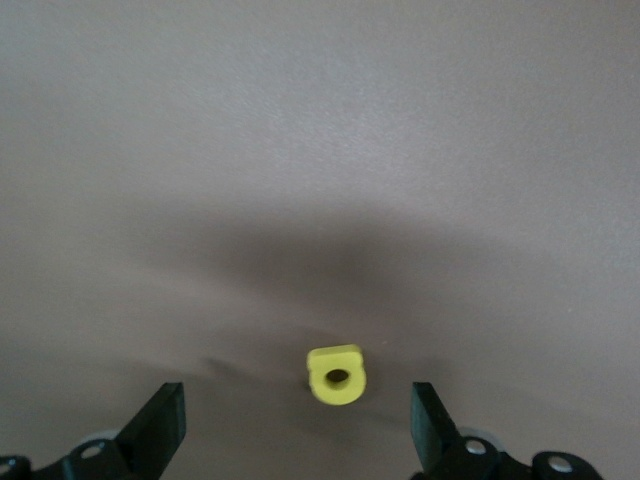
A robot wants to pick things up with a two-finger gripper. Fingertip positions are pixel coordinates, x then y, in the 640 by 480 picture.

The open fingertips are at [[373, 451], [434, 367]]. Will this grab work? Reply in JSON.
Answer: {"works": false, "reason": "misses"}

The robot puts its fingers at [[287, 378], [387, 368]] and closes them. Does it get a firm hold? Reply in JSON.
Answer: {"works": true}

